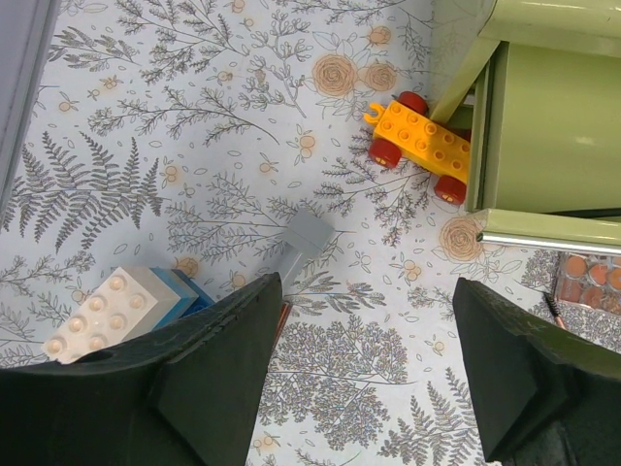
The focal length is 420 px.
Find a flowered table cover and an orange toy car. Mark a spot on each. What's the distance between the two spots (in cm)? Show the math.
Flowered table cover: pixel (199, 135), depth ≈ 35.5 cm
Orange toy car: pixel (408, 135), depth ≈ 33.6 cm
Gap across the image ≈ 17.6 cm
Depth gap = 35.5 - 33.6 = 1.9 cm
Total distance = √(gap across the image² + depth gap²) = √(17.6² + 1.9²) = 17.7 cm
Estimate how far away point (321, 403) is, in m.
0.338
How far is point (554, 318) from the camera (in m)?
0.356
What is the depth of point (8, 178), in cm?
34.2
